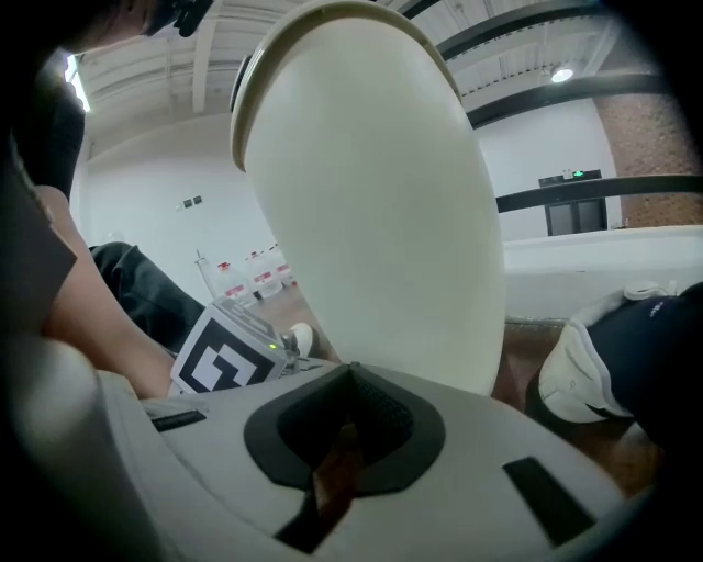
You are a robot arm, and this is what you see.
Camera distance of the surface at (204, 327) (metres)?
I'd say 0.079 metres.
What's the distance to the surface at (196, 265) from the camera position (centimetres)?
It's about 188.7 centimetres away.
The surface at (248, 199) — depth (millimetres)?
Around 2233 millimetres.
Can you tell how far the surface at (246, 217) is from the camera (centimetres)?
223.9 centimetres or so.
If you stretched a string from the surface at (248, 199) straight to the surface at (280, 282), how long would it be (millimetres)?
Somewhere around 1428 millimetres.
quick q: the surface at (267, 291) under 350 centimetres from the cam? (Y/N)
Y
